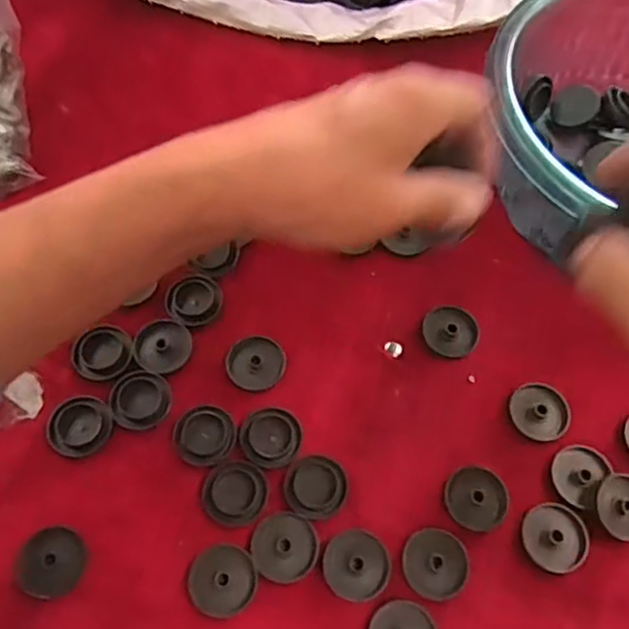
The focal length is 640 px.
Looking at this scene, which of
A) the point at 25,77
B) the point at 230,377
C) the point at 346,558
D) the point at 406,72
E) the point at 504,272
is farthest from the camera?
the point at 25,77

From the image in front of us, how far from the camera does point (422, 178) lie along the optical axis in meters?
0.271

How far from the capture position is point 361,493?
0.338m

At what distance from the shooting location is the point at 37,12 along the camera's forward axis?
483mm

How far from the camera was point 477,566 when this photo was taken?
0.324m

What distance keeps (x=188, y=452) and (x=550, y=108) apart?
1.146 ft

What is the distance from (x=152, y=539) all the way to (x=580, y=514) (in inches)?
8.74

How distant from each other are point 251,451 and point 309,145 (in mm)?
178

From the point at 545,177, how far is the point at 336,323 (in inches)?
5.58

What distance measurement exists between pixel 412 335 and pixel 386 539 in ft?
0.396

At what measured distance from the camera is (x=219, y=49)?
0.490 meters

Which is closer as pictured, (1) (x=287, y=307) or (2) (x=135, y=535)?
(2) (x=135, y=535)

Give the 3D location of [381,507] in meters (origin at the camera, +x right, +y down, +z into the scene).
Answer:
(0.035, 0.101, 0.335)

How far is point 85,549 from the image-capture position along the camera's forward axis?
32.1cm

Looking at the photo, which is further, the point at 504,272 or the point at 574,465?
the point at 504,272

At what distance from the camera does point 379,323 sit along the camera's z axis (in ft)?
1.278

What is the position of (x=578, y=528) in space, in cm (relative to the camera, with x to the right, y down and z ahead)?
(13.7, 11.1, 33.3)

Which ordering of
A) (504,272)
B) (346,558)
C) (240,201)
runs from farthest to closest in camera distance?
(504,272) > (346,558) > (240,201)

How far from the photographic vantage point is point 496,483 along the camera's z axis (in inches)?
13.54

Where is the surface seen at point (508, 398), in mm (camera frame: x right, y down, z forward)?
(111, 48, 366)

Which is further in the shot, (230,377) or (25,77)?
(25,77)

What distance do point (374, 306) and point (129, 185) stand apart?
206 mm

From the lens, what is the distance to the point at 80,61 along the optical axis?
478 mm
